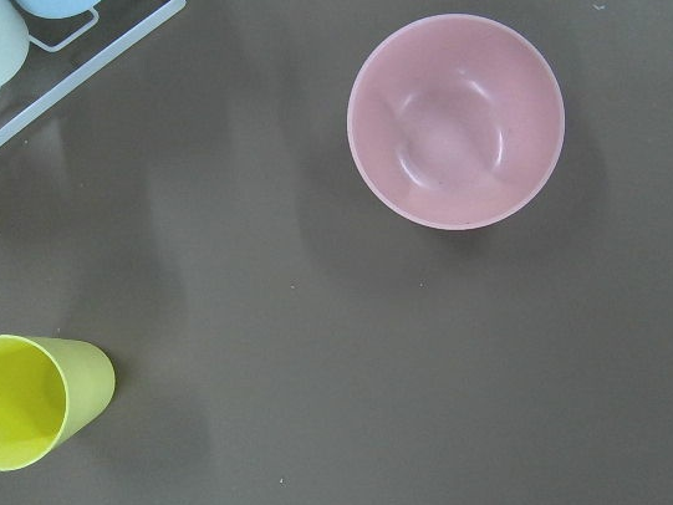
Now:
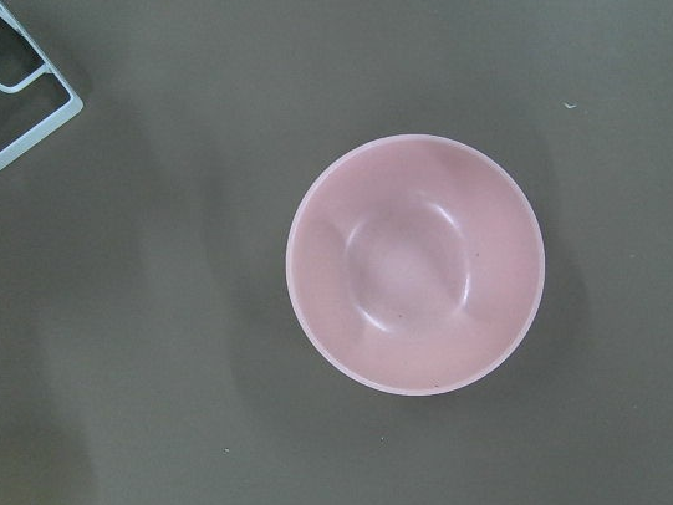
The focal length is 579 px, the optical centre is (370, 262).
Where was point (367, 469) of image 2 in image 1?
[407, 308]
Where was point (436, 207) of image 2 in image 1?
[474, 87]
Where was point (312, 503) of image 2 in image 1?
[361, 333]
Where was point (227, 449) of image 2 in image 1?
[292, 285]
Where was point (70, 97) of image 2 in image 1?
out of view
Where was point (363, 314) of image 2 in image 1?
[410, 176]
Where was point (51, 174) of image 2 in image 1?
[159, 58]
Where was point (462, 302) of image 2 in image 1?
[493, 170]
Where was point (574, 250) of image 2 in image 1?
[596, 133]
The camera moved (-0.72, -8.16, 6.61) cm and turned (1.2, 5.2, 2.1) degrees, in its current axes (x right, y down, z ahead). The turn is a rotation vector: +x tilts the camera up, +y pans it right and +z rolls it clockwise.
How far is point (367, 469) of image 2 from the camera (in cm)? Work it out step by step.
Match in image 1: (407, 308)
Lens distortion: small
Without the rotation = (407, 308) rotated by (-1.2, -5.2, -2.1) degrees = (356, 320)
Shift in y = 320 - 469 = -149 px
Pixels from centre = 320 - 262 = 58 px
Depth = (focal length * move down - pixels from centre * move ahead) / shift = (579 * (-8.16) - 58 * 6.61) / (-149) = (-4724.64 - 383.38) / (-149) = -5108.02 / (-149) = 34.3 cm
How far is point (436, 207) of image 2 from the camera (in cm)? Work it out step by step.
Match in image 1: (474, 87)
Lens distortion: small
Without the rotation = (474, 87) rotated by (-1.2, -5.2, -2.1) degrees = (414, 99)
Shift in y = 99 - 207 = -108 px
Pixels from centre = 99 - 262 = -163 px
Depth = (focal length * move down - pixels from centre * move ahead) / shift = (579 * (-8.16) - (-163) * 6.61) / (-108) = (-4724.64 - (-1077.43)) / (-108) = -3647.21 / (-108) = 33.8 cm
